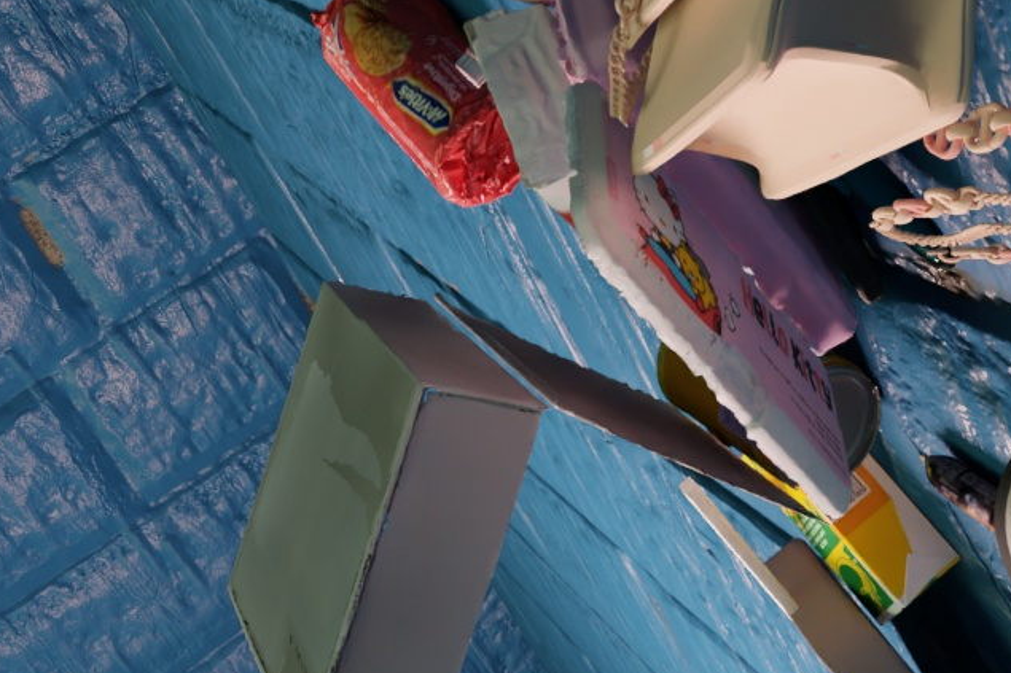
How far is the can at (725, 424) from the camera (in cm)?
72.7
